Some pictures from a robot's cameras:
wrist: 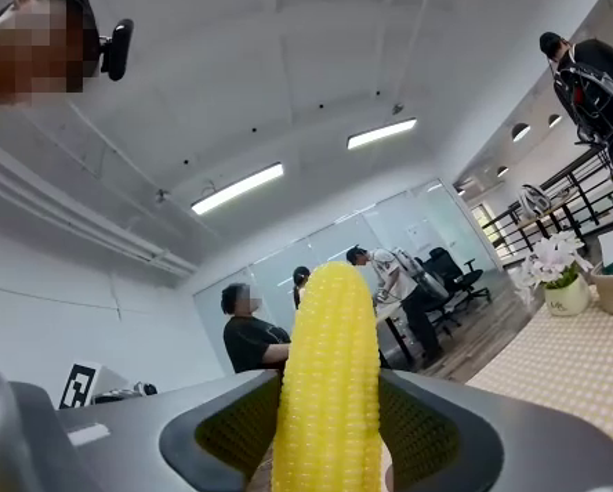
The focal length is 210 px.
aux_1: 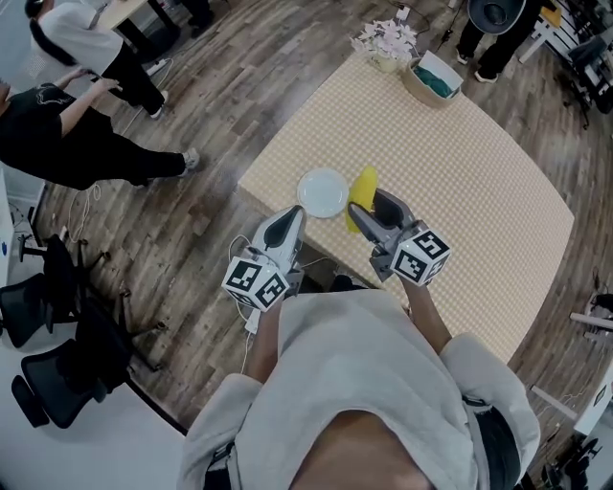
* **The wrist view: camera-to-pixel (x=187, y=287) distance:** 3.26 m
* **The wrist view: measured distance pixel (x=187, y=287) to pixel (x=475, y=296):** 4.66 m
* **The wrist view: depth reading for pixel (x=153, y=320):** 2.35 m
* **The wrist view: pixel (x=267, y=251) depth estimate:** 3.41 m
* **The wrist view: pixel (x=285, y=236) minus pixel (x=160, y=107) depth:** 1.60 m
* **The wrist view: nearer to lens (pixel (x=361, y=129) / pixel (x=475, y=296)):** Pixel (x=475, y=296)
